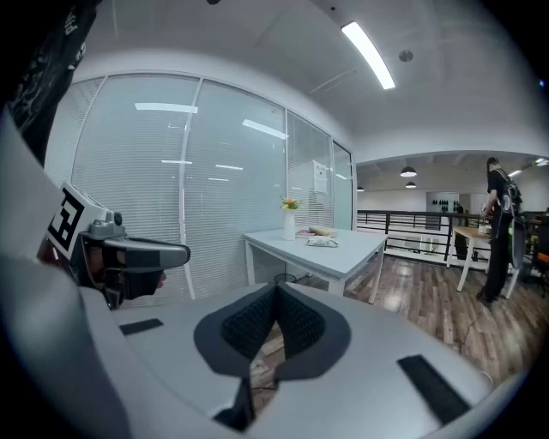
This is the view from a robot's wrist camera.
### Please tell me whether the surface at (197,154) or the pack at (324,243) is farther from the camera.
The surface at (197,154)

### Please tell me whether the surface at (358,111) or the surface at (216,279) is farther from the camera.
The surface at (358,111)

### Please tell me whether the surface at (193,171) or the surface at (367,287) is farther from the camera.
The surface at (367,287)

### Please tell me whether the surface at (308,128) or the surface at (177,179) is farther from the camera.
The surface at (308,128)

